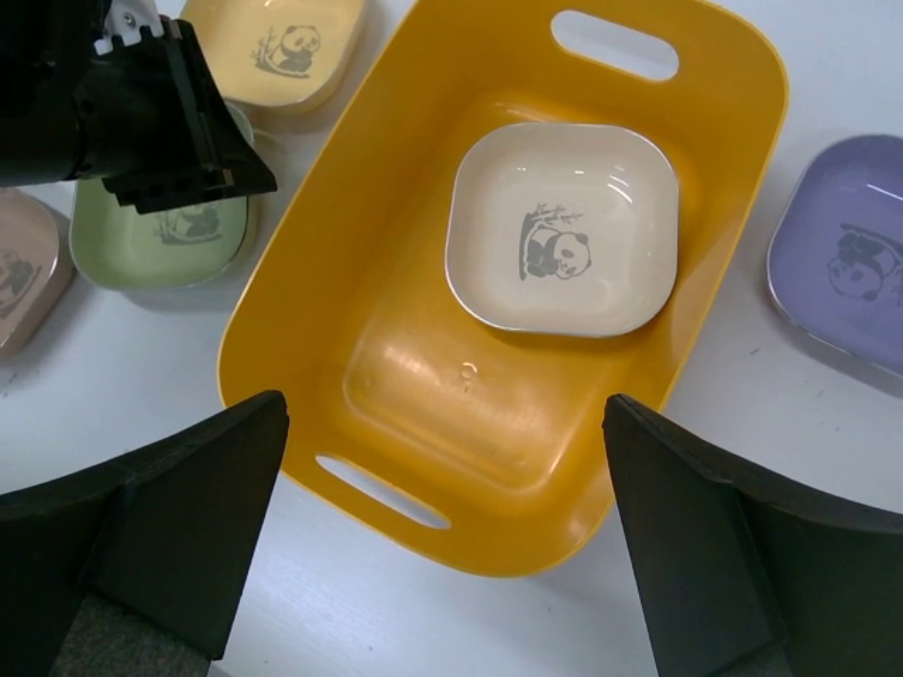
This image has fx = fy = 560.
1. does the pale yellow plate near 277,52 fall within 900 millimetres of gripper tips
Yes
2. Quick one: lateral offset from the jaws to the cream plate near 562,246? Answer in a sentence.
That's 71 millimetres right.
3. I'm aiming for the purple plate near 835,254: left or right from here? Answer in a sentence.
For the purple plate near 835,254, it's right.
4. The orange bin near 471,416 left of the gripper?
No
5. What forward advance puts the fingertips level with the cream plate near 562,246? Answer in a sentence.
The cream plate near 562,246 is 209 millimetres ahead.
